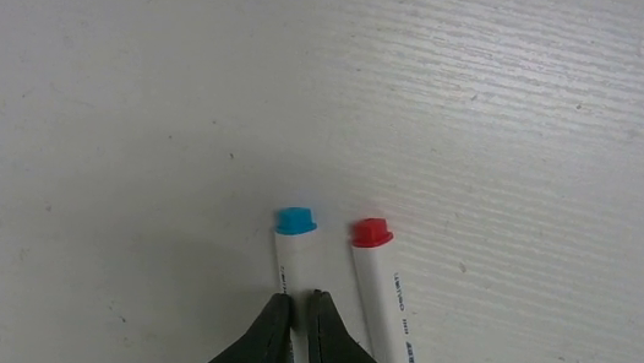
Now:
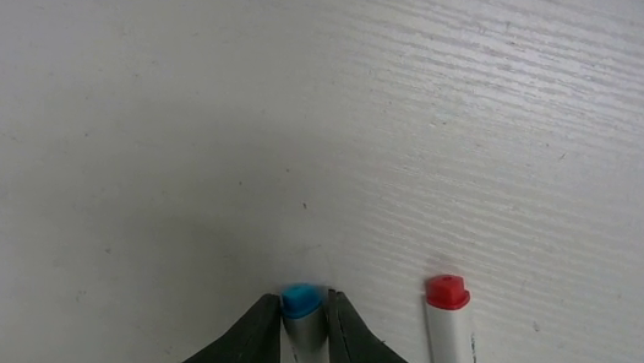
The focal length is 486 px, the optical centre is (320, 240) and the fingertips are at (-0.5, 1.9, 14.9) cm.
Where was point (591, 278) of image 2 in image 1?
[513, 217]
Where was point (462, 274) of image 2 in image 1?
[385, 216]
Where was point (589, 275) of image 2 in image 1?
[510, 213]
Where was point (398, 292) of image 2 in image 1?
[325, 237]
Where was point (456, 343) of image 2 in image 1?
[378, 281]
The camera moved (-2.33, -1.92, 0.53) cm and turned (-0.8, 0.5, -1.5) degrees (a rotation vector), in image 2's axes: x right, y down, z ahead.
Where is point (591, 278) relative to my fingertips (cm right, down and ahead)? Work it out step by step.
Same point in image 1: (513, 217)
Lens distortion: small
With the camera's turn undone = (513, 217) rotated by (0.8, -0.5, 1.5) degrees = (509, 215)
Disparity in x = 509 − 591 = -82 px
Pixels from centre = 509 − 320 = 189 px
Depth = (focal length × move right − pixels from centre × move ahead) ÷ disparity = (486 × (-2.33) − 189 × 0.53) ÷ (-82) = (-1132.38 − 100.17) ÷ (-82) = -1232.55 ÷ (-82) = 15.0 cm
Right of the camera = (x − centre x) × depth ÷ focal length = (591 − 320) × 15.0 ÷ 486 = 8.4 cm
Down from the camera = (y − centre y) × depth ÷ focal length = (278 − 240) × 15.0 ÷ 486 = 1.2 cm
Offset = (right, down, depth) − fingertips = (8.4, 1.2, 15.0) − (-0.5, 1.9, 14.9) = (8.9, -0.7, 0.1) cm
Between the fingers? no
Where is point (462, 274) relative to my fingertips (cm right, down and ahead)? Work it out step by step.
Same point in image 1: (385, 216)
Lens distortion: small
With the camera's turn undone = (385, 216) rotated by (0.8, -0.5, 1.5) degrees = (381, 211)
Disparity in x = 381 − 462 = -81 px
Pixels from centre = 381 − 320 = 61 px
Depth = (focal length × move right − pixels from centre × move ahead) ÷ disparity = (486 × (-2.33) − 61 × 0.53) ÷ (-81) = (-1132.38 − 32.33) ÷ (-81) = -1164.71 ÷ (-81) = 14.4 cm
Right of the camera = (x − centre x) × depth ÷ focal length = (462 − 320) × 14.4 ÷ 486 = 4.2 cm
Down from the camera = (y − centre y) × depth ÷ focal length = (274 − 240) × 14.4 ÷ 486 = 1.0 cm
Offset = (right, down, depth) − fingertips = (4.2, 1.0, 14.4) − (-0.5, 1.9, 14.9) = (4.7, -0.9, -0.5) cm
Between the fingers? maybe
